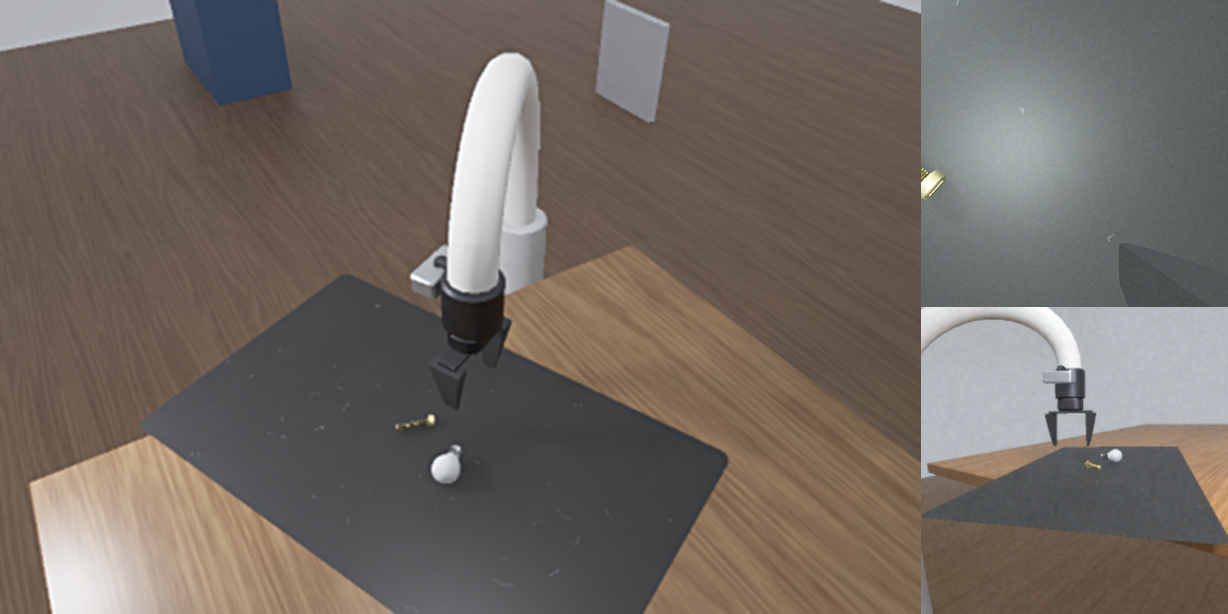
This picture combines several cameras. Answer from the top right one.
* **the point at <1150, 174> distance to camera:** 192 millimeters
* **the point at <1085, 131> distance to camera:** 188 millimeters
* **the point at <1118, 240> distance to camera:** 191 millimeters
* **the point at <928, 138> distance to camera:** 179 millimeters
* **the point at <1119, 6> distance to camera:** 189 millimeters
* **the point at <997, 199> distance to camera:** 184 millimeters
